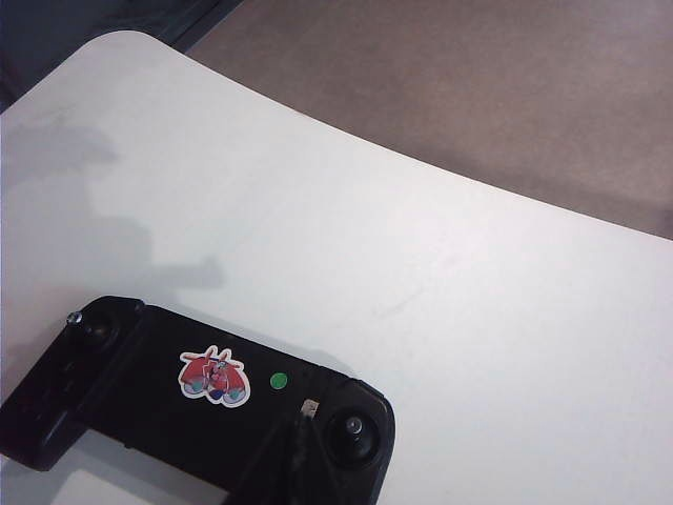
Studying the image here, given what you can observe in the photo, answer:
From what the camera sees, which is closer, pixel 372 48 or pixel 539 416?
pixel 539 416

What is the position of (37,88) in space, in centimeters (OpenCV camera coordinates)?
(-29.8, -15.8, 46.8)

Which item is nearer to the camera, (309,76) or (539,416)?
(539,416)

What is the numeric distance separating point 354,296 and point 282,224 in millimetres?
83

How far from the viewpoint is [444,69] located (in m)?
1.31

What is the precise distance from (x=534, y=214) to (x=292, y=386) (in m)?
0.22

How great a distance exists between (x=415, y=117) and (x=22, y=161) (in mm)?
980

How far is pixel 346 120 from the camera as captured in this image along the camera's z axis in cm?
125.9

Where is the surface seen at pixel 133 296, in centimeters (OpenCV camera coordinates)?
(-15.4, 3.3, 35.2)

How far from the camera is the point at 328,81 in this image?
1331 millimetres

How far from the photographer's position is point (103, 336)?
0.980 ft

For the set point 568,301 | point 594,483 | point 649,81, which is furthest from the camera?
point 649,81

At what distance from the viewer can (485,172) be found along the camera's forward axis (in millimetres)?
1144

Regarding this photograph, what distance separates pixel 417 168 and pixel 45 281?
0.30 meters

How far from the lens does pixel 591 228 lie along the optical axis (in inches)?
13.68

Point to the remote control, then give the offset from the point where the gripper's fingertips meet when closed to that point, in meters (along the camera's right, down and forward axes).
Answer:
[159, 404], offset (-0.099, 0.053, 0.187)

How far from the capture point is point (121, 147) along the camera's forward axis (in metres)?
0.42

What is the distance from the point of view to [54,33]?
3.933 feet
